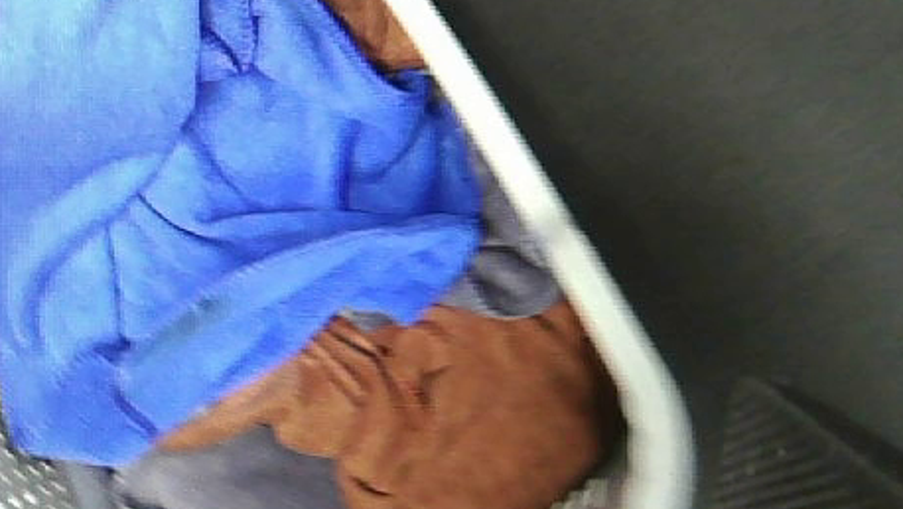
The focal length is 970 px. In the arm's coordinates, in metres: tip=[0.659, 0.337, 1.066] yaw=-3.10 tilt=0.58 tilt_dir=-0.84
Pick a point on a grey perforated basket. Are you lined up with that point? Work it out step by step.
Grey perforated basket: at (582, 290)
Spot straight below the gripper: (614, 322)
Offset right in the picture ≈ 0.009 m (as if seen from straight overhead; perspective puts the point's pixel left of the landing spot)
Offset up in the picture ≈ 0.017 m
Picture right, in the arm's axes = (cos(yaw), sin(yaw)) = (cos(-3.10), sin(-3.10)) = (-0.999, -0.042)
Picture up, in the arm's axes = (-sin(yaw), cos(yaw)) = (0.042, -0.999)
Move = offset right × picture right + offset up × picture up = 0.009 × (-0.999, -0.042) + 0.017 × (0.042, -0.999) = (-0.008, -0.017) m
New position = tip + move = (0.659, 0.337) + (-0.008, -0.017) = (0.651, 0.320) m
Distance to move = √((-0.008)² + (-0.017)²) = 0.019 m
Lined up (within 0.02 m)? 0.019 < 0.02, so yes
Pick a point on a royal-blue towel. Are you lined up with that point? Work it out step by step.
Royal-blue towel: at (176, 141)
Spot straight below the gripper: (614, 322)
Offset right in the picture ≈ -0.173 m
Offset up in the picture ≈ 0.075 m
Picture right, in the arm's axes = (cos(yaw), sin(yaw)) = (cos(-3.10), sin(-3.10)) = (-0.999, -0.042)
Picture up, in the arm's axes = (-sin(yaw), cos(yaw)) = (0.042, -0.999)
Move = offset right × picture right + offset up × picture up = -0.173 × (-0.999, -0.042) + 0.075 × (0.042, -0.999) = (0.176, -0.068) m
New position = tip + move = (0.659, 0.337) + (0.176, -0.068) = (0.835, 0.269) m
Distance to move = √(0.176² + (-0.068)²) = 0.189 m
Lined up (within 0.02 m)? 0.189 ≥ 0.02, so no
